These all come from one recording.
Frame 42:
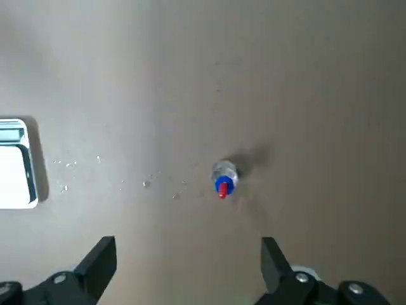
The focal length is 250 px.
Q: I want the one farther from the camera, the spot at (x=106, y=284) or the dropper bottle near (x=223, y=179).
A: the dropper bottle near (x=223, y=179)
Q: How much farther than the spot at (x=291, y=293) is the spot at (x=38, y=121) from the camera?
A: ~460 mm
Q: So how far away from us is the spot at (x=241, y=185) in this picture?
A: ~551 mm
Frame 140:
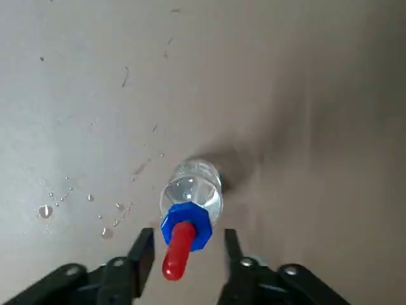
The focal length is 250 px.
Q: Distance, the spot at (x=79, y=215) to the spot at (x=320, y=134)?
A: ~284 mm
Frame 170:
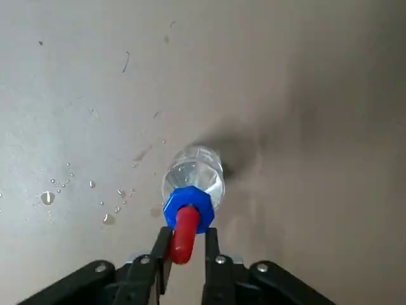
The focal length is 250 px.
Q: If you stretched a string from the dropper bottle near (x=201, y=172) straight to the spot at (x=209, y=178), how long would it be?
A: ~8 mm
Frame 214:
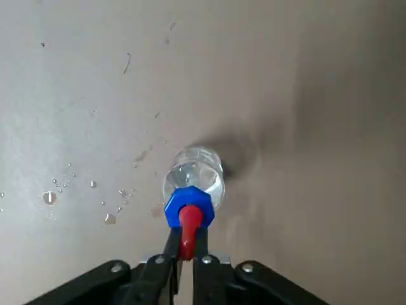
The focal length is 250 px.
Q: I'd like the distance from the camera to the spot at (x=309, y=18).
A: ~235 mm
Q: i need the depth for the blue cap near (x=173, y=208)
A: ~169 mm
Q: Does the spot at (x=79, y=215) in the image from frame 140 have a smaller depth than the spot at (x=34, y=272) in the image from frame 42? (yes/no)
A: yes
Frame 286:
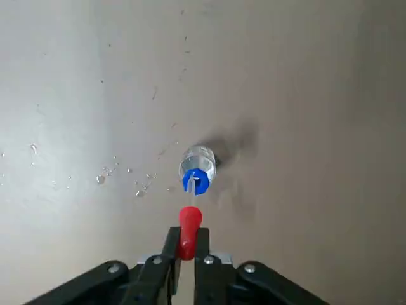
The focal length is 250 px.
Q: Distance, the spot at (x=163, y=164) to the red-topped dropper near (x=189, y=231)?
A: ~287 mm
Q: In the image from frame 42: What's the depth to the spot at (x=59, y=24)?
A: ~503 mm
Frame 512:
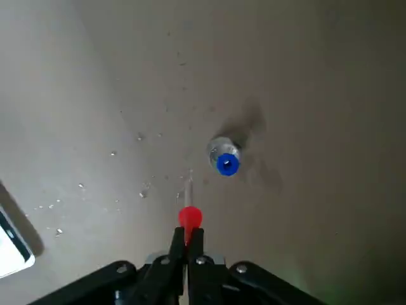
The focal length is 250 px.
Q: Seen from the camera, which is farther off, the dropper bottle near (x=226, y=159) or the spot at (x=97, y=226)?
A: the spot at (x=97, y=226)
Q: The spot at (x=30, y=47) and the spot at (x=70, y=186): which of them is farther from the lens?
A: the spot at (x=70, y=186)
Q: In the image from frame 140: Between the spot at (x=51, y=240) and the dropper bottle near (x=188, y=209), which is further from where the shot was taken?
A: the spot at (x=51, y=240)
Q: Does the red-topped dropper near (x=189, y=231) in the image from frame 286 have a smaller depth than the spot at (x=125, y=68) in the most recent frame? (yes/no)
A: yes
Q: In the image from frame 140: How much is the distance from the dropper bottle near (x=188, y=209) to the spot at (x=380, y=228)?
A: ~250 mm
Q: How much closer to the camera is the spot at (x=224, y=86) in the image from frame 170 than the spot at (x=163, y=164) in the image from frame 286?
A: 175 mm
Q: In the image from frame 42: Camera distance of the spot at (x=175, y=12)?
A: ~488 mm
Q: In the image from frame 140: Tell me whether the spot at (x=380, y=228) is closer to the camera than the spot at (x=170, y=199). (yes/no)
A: no
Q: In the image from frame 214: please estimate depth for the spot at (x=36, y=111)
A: ~260 mm
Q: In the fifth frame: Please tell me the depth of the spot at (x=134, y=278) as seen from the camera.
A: ~100 mm
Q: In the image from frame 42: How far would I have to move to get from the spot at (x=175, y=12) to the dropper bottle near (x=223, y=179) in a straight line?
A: ~344 mm
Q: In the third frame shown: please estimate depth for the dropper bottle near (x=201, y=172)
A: ~210 mm
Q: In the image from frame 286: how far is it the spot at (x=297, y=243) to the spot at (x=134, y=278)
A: ~438 mm
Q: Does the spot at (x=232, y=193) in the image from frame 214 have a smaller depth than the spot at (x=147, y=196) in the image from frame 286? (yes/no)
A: yes
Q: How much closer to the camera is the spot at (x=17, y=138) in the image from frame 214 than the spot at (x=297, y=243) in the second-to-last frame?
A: 199 mm
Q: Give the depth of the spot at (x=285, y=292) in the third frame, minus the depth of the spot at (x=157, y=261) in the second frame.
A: -208 mm
